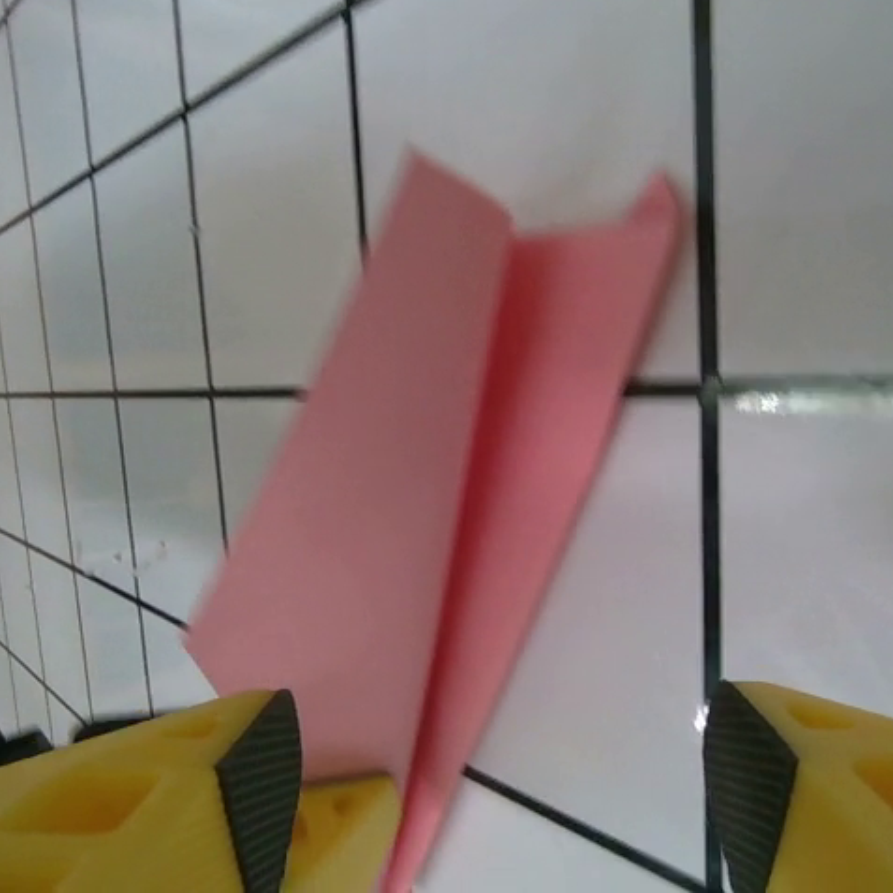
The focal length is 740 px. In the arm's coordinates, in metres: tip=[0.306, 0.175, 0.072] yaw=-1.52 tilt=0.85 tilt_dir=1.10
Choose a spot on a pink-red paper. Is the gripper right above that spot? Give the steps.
Pink-red paper: at (401, 541)
Where the gripper would land: (732, 615)
Error right in the image ≈ -0.059 m
Error up in the image ≈ 0.011 m
Image right, in the arm's axes = (cos(yaw), sin(yaw)) = (cos(-1.52), sin(-1.52)) = (0.051, -0.999)
Image up, in the arm's axes = (-sin(yaw), cos(yaw)) = (0.999, 0.051)
Move = error right × image right + error up × image up = -0.059 × (0.051, -0.999) + 0.011 × (0.999, 0.051) = (0.008, 0.060) m
Target = tip + move = (0.306, 0.175) + (0.008, 0.060) = (0.314, 0.235) m
Distance to move = √(0.008² + 0.060²) = 0.061 m
Lined up (within 0.02 m)? 0.061 ≥ 0.02, so no
